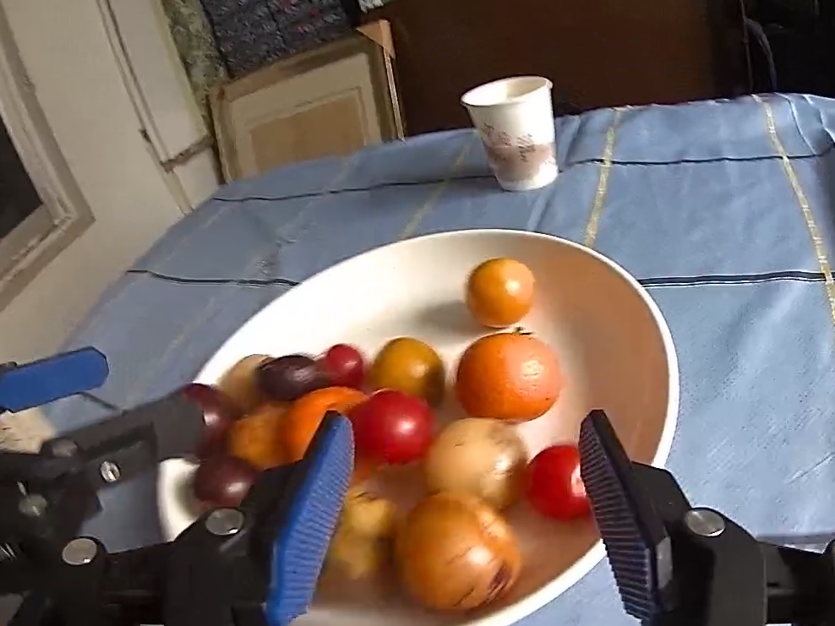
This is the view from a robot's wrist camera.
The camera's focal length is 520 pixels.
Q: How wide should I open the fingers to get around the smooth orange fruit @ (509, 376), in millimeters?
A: 44
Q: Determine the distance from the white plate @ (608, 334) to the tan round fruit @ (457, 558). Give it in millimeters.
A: 138
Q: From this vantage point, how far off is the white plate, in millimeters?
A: 247
